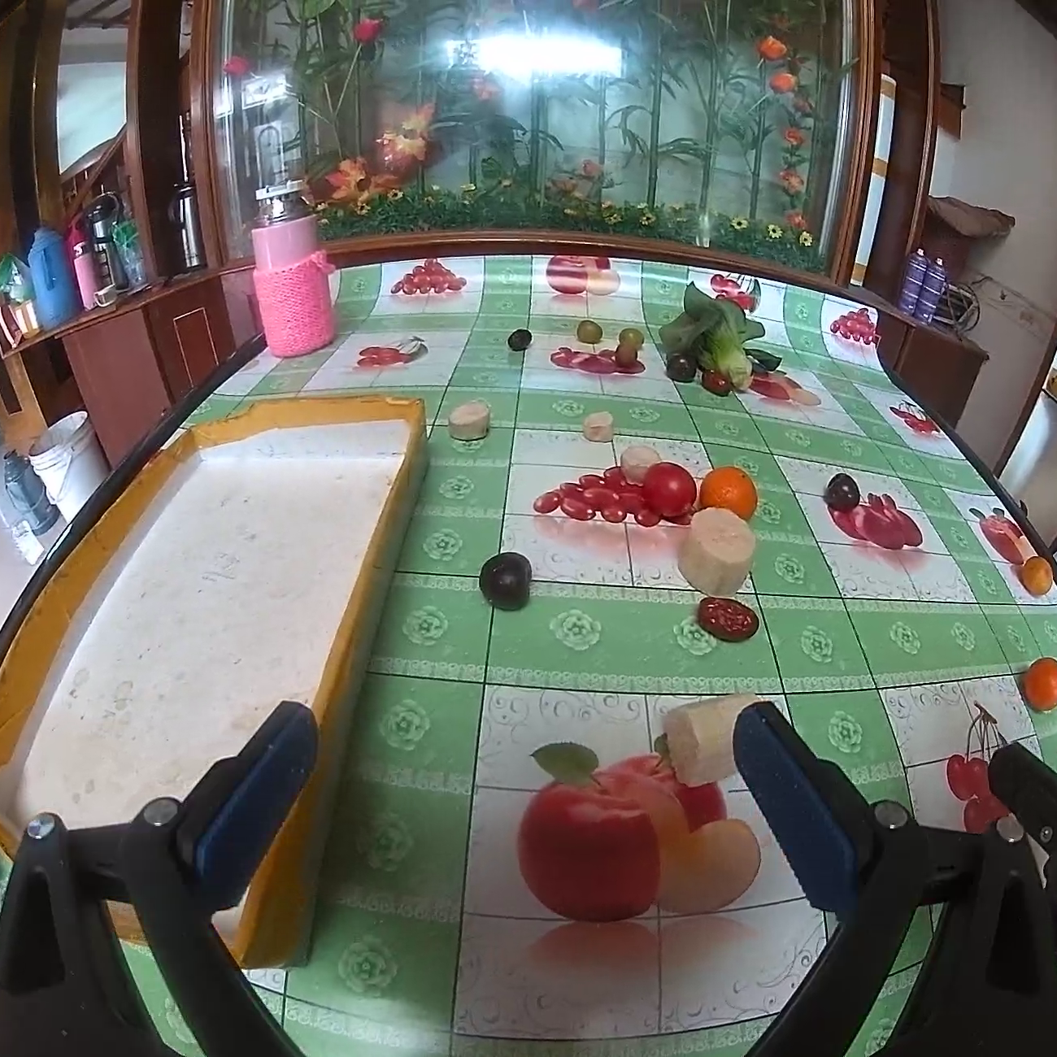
Operator: How wide should I open the fingers to get around the dark round fruit at pixel column 507, row 574?
Robot: Approximately 2.3 cm
Operator: How far apart, point to point, are the leafy green vegetable at pixel column 711, row 328 and the dark round fruit at pixel column 507, row 574?
Robot: Approximately 34.1 cm
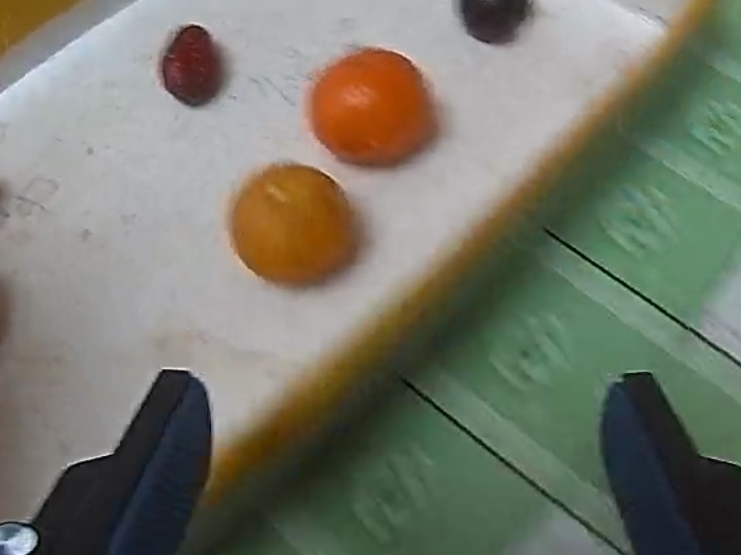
Operator: How wide should I open the fingers to get around the orange at pixel column 372, row 108?
Robot: Approximately 3.5 cm
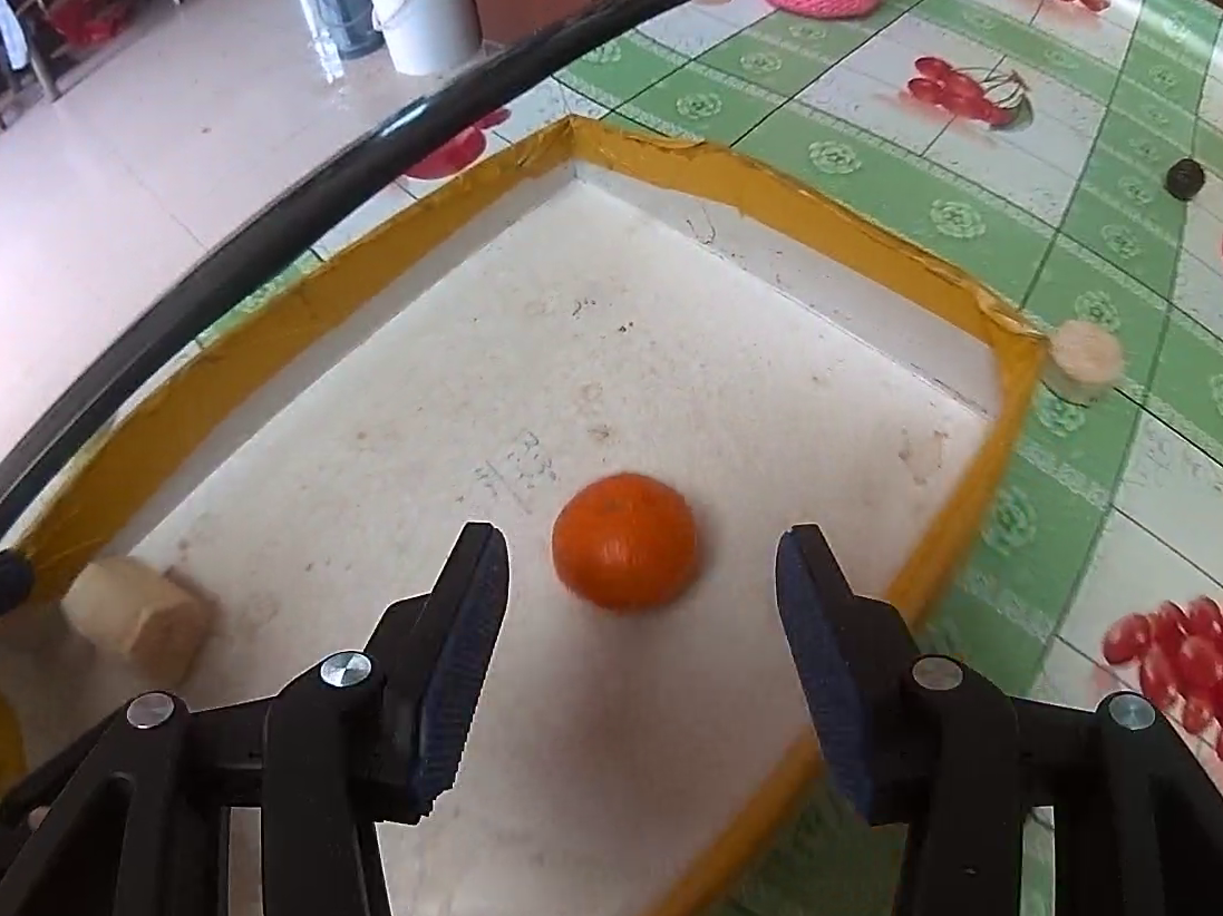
Operator: How wide should I open the fingers to get around the tangerine at pixel column 624, row 536?
Robot: Approximately 3.4 cm
